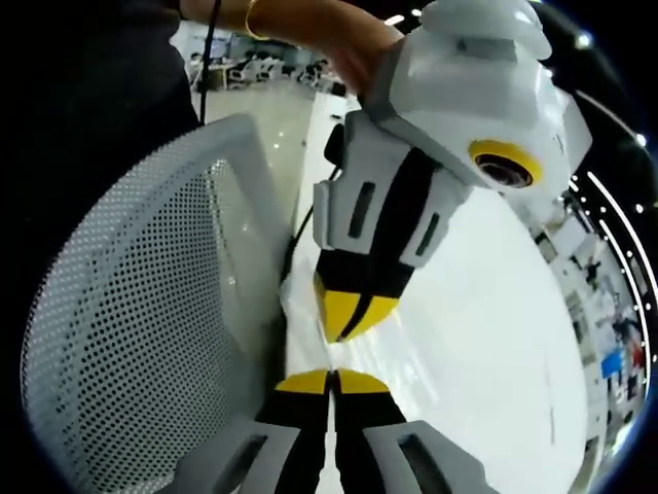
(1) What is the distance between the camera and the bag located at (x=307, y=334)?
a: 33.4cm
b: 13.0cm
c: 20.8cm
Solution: c: 20.8cm
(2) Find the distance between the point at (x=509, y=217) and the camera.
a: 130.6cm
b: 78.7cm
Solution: b: 78.7cm
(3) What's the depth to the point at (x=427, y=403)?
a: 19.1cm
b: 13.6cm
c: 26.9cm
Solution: a: 19.1cm
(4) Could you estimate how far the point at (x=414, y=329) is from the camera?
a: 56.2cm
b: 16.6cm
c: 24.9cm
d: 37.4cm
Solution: c: 24.9cm
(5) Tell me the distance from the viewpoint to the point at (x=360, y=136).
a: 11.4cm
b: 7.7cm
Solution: b: 7.7cm
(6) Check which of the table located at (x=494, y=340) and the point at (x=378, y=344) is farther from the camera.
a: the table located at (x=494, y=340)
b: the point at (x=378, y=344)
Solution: a: the table located at (x=494, y=340)
